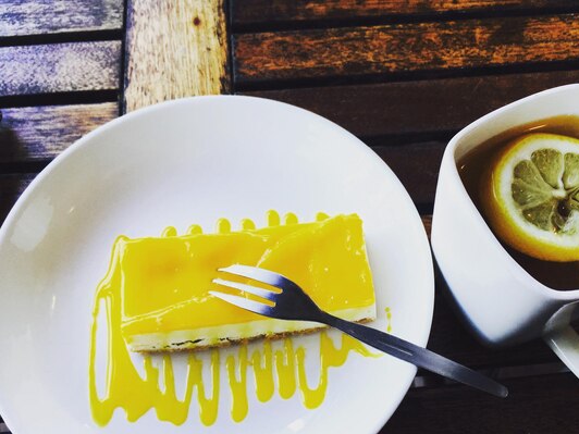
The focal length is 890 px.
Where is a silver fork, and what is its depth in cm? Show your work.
Pixel: (366, 334)
Opposite edges: (220, 269), (507, 393)
Span in pixels = √((507 − 220)² + (393 − 269)²) = 313 px
Real span ≈ 13.7 cm
Depth = focal length × real span ÷ span in pixels = 890 × 13.7 ÷ 313 = 39.0 cm
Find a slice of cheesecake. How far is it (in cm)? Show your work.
Pixel: (198, 260)
Opposite edges: (122, 299), (368, 262)
Span in pixels = √((368 − 122)² + (299 − 262)²) = 249 px
Real span ≈ 11.2 cm
Depth = focal length × real span ÷ span in pixels = 890 × 11.2 ÷ 249 = 40.0 cm
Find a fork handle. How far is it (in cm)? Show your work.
Pixel: (417, 356)
Opposite edges: (323, 317), (506, 393)
Span in pixels = √((506 − 323)² + (393 − 317)²) = 198 px
Real span ≈ 8.5 cm
Depth = focal length × real span ÷ span in pixels = 890 × 8.5 ÷ 198 = 38.2 cm
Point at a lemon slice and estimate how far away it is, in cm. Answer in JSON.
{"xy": [554, 197], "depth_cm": 37.3}
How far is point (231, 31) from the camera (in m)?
0.480
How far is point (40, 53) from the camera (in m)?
0.465
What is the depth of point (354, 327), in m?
0.389
